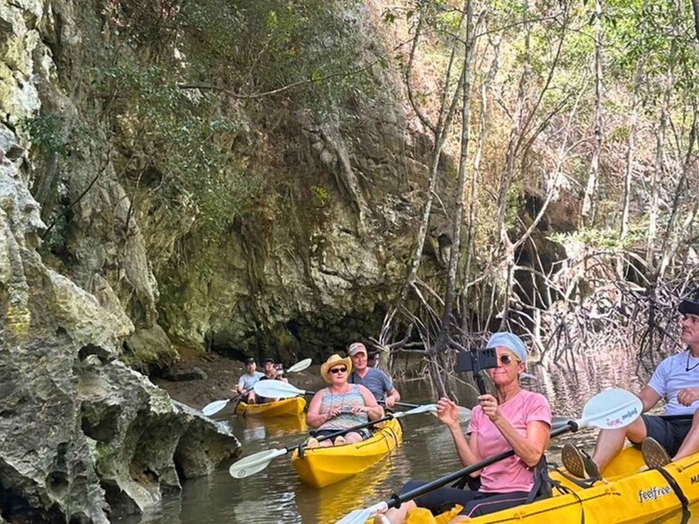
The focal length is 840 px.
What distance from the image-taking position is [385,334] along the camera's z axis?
1504cm

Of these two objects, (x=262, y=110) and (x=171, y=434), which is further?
(x=262, y=110)

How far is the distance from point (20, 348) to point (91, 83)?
20.4 ft

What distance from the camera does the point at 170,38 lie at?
12.1 m

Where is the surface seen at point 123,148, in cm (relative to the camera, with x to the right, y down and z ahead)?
(-330, -166, 1232)

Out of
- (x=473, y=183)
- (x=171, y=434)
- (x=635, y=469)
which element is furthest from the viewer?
(x=473, y=183)

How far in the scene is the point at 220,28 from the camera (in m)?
11.6

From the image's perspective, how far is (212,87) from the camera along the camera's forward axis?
36.1ft

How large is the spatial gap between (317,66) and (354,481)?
25.7ft

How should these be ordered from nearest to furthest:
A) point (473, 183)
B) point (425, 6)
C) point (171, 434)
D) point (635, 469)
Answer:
point (635, 469), point (171, 434), point (425, 6), point (473, 183)

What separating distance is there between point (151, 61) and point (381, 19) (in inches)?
276

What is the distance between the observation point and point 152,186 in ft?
41.7

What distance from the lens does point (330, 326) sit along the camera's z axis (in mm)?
17511

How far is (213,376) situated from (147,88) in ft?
22.4

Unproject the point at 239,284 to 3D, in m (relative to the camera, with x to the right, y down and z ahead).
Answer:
(-2.12, 0.43, 16.25)

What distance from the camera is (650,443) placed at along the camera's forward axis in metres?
4.58

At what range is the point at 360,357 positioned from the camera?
26.2ft

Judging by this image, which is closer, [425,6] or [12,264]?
[12,264]

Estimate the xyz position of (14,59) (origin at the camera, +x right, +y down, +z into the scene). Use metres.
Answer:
(-3.13, -1.89, 7.89)

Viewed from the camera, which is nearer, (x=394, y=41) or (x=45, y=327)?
(x=45, y=327)

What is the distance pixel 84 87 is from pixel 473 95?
9866 millimetres

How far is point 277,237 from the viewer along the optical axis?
1606cm

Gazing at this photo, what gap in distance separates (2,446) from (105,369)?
1.17 m
